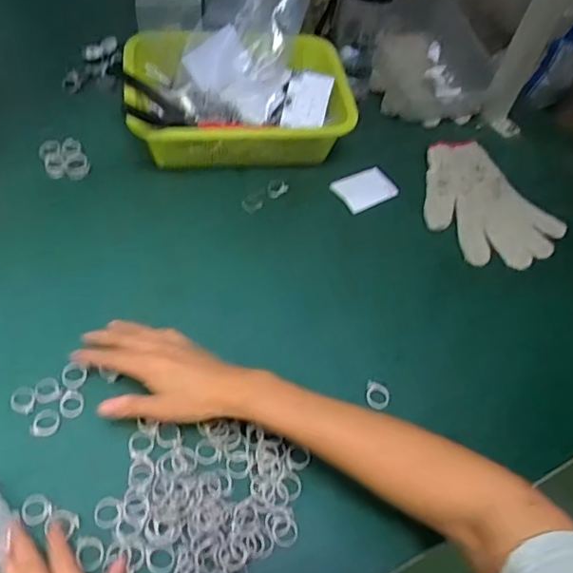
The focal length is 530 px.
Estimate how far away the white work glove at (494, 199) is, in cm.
67.5
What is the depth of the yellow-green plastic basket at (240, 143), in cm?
67.1
